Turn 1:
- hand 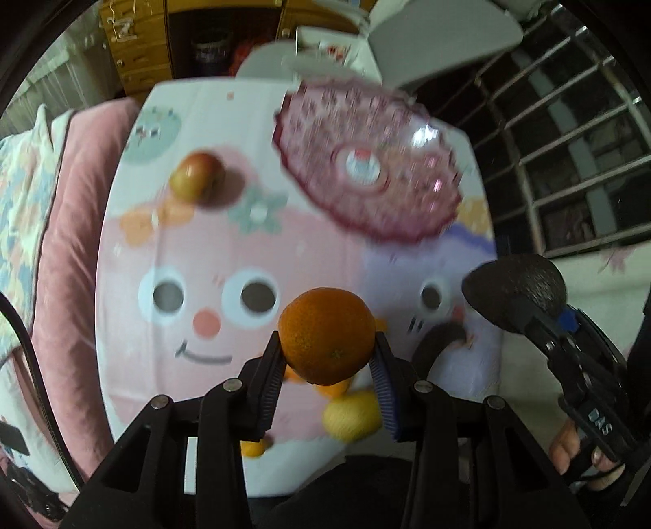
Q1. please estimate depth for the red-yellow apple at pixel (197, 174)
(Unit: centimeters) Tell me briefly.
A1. Roughly 23.3 centimeters from the viewpoint.

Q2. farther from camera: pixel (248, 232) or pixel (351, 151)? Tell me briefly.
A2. Farther: pixel (351, 151)

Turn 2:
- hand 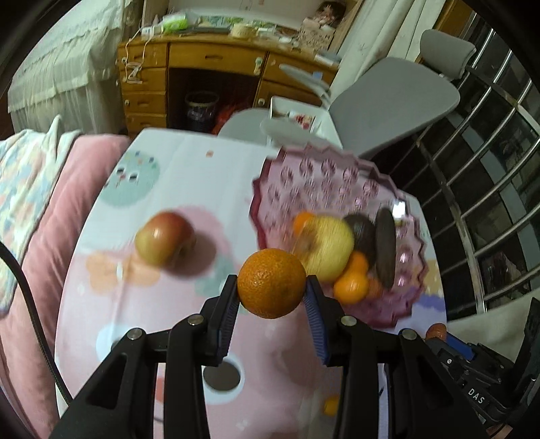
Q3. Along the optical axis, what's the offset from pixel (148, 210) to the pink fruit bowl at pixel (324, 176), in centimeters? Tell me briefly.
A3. Around 6.9 centimeters deeper.

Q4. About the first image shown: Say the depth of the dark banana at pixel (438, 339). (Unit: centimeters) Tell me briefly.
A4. It's 34.3 centimeters away.

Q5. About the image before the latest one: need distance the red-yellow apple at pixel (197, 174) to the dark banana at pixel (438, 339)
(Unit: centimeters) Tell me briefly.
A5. I get 38.8 centimeters.

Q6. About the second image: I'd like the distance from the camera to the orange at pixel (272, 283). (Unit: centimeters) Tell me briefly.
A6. About 9.9 centimeters.

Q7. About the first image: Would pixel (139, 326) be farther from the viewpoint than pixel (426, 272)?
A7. no

